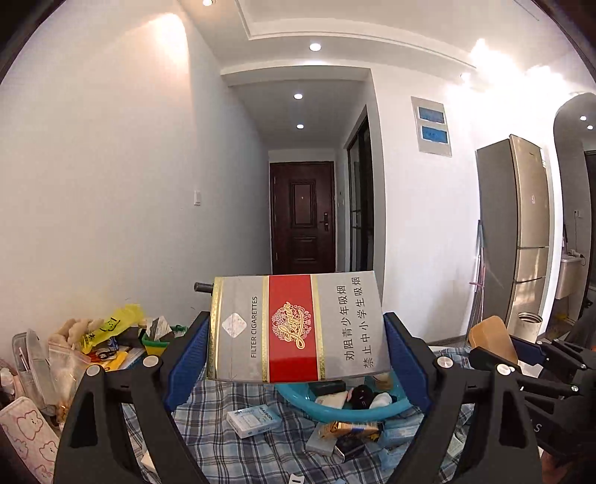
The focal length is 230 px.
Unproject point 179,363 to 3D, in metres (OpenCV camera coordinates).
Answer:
(-0.044, 0.042, 0.069)

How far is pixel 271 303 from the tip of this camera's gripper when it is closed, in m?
0.027

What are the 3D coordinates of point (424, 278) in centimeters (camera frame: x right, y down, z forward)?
(99.7, 21.1, 160.7)

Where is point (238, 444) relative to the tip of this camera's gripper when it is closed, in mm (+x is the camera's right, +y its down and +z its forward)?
(-100, 291, 144)

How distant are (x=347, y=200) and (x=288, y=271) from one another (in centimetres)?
185.8

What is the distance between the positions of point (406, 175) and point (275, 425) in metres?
1.699

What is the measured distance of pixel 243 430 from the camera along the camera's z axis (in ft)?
0.951

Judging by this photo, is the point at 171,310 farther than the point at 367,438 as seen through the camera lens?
Yes

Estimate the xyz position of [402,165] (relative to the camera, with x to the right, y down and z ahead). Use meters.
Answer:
(0.780, -0.641, 1.494)

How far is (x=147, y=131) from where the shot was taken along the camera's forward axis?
29.79 inches

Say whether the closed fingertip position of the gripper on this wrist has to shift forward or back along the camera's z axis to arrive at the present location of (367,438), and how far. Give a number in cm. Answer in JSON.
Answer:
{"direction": "forward", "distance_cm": 16.4}

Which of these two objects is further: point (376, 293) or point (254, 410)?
point (254, 410)

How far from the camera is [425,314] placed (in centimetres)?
165.0

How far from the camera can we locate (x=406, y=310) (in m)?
1.653

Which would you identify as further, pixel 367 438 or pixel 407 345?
pixel 367 438

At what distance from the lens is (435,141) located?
56.51 inches

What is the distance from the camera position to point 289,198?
13.962ft

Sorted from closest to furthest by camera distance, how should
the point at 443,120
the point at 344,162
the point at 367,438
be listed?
the point at 367,438 → the point at 443,120 → the point at 344,162

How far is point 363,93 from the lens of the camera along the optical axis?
1.710 metres

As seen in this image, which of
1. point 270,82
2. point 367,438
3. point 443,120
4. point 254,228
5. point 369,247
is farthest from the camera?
point 254,228

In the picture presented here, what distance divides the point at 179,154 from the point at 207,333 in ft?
4.238

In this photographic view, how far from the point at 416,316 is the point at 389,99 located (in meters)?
1.775

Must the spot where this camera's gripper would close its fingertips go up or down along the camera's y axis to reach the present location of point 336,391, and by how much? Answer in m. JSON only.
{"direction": "down", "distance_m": 0.263}

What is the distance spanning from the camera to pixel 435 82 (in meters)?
1.334

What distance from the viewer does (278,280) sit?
0.379ft

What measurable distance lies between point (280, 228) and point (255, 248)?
1324mm

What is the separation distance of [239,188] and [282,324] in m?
2.390
